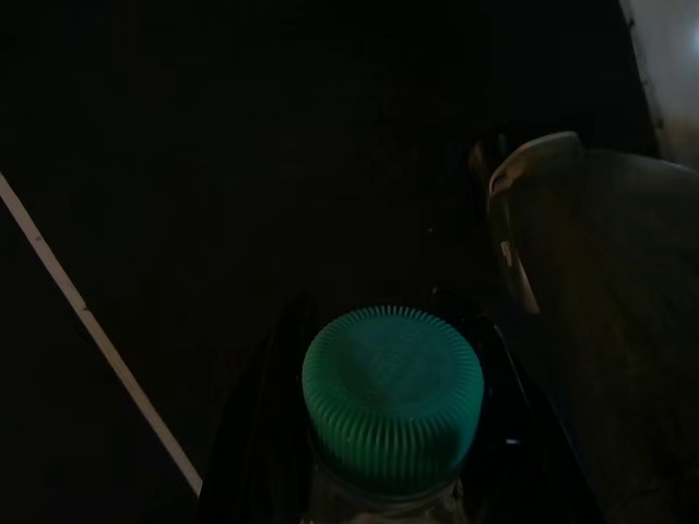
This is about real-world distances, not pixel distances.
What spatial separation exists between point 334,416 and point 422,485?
1.6cm

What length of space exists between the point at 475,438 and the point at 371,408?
19mm

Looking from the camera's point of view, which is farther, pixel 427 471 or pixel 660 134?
pixel 660 134

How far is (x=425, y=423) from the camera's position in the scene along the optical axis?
6.3 centimetres

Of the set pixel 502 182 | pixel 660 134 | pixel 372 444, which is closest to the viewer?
pixel 372 444

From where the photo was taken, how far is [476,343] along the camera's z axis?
0.264ft

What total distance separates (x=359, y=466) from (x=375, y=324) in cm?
2.3

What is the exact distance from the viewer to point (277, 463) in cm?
6.5

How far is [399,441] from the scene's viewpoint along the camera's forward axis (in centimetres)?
6.2

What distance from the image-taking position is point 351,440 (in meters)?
0.063

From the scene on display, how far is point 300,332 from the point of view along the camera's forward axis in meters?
0.084

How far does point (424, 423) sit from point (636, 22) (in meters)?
0.708

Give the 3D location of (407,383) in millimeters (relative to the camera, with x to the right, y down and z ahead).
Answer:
(9, 18, 68)

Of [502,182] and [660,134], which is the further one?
[660,134]

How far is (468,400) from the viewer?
0.218 feet

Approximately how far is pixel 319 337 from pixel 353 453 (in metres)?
0.019

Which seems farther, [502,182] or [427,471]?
[502,182]

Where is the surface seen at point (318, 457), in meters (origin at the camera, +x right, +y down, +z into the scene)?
(-0.005, 0.030, 0.068)

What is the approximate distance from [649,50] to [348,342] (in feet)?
2.274

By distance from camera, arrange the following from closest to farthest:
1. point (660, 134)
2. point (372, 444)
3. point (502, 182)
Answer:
point (372, 444), point (502, 182), point (660, 134)

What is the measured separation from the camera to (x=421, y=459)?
0.063m

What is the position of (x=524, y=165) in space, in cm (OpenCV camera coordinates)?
(10.3, -5.9, 25.3)

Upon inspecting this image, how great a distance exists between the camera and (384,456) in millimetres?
62
